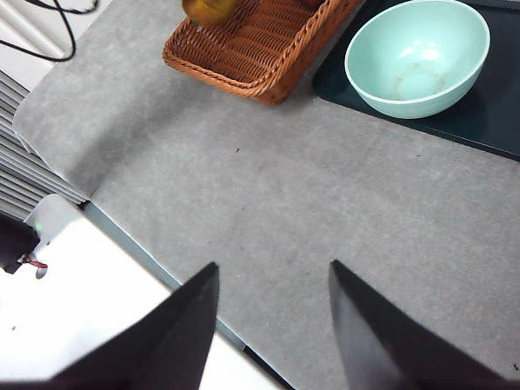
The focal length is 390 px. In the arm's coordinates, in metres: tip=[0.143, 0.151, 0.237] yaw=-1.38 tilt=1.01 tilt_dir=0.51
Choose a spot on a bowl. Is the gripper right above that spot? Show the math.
Bowl: pixel (417, 56)
Spot straight below the gripper: (401, 366)
Error right in the picture ≈ 0.066 m
Error up in the picture ≈ 0.279 m
Picture right, in the arm's axes = (cos(yaw), sin(yaw)) = (cos(-1.38), sin(-1.38)) = (0.190, -0.982)
Picture up, in the arm's axes = (-sin(yaw), cos(yaw)) = (0.982, 0.190)
Move = error right × picture right + error up × picture up = 0.066 × (0.190, -0.982) + 0.279 × (0.982, 0.190) = (0.287, -0.012) m
Target = tip + move = (0.143, 0.151) + (0.287, -0.012) = (0.430, 0.139) m
Distance to move = √(0.287² + (-0.012)²) = 0.287 m
Lined up (within 0.02 m)? 0.287 ≥ 0.02, so no
